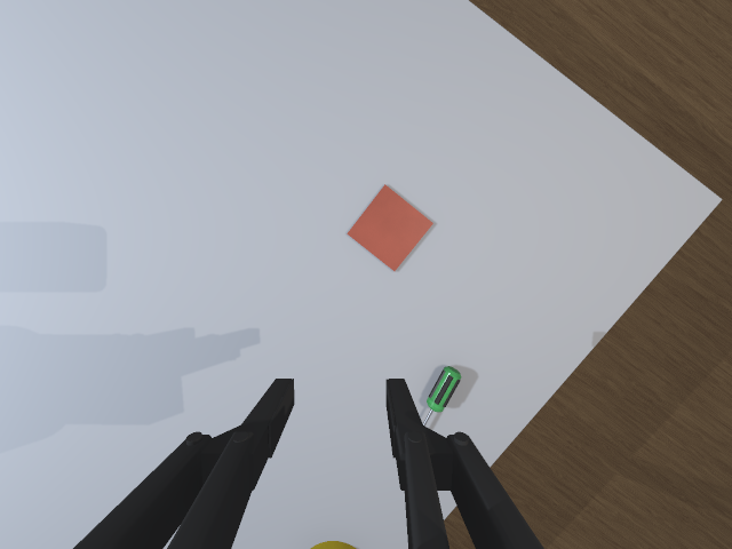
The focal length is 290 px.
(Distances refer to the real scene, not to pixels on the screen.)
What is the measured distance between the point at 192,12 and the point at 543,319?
1.653 feet

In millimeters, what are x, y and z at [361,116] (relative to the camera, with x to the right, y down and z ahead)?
(-4, -169, 306)

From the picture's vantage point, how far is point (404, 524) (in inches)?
13.94

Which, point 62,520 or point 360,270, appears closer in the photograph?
point 360,270

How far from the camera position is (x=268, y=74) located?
0.999 feet

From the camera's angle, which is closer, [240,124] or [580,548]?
[240,124]

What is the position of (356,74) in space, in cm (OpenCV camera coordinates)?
(-1.0, -21.1, 30.2)

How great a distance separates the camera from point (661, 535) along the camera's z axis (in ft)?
4.08

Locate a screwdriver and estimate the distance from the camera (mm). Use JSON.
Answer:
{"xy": [443, 390], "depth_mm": 312}

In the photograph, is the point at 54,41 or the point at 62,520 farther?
the point at 62,520

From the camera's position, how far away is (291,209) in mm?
319

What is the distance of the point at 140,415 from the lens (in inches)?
13.80

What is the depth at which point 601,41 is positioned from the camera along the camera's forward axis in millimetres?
1049

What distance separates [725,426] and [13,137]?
2.21 metres

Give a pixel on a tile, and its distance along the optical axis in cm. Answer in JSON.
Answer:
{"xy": [390, 228], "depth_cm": 31.3}

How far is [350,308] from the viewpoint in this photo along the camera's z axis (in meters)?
0.33

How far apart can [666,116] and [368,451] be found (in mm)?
1556

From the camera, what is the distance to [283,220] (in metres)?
0.32

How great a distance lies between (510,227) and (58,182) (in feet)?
1.67
